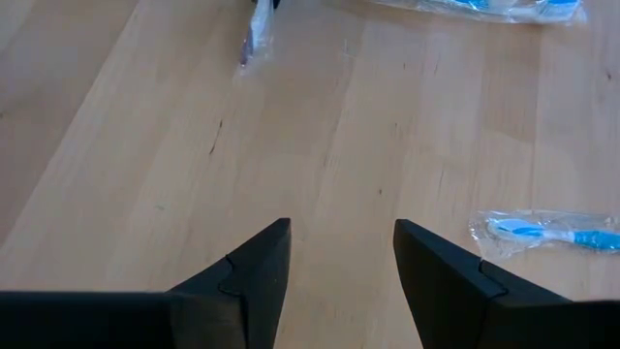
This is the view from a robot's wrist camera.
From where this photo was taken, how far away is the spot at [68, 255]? Depth: 151 millimetres.
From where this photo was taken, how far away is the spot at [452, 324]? Depth: 70 millimetres.
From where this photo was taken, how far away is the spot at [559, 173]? Depth: 220 millimetres.
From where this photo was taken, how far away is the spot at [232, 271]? Depth: 67 millimetres.
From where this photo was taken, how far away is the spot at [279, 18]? Depth: 208 millimetres.
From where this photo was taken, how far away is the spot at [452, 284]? Depth: 69 millimetres.
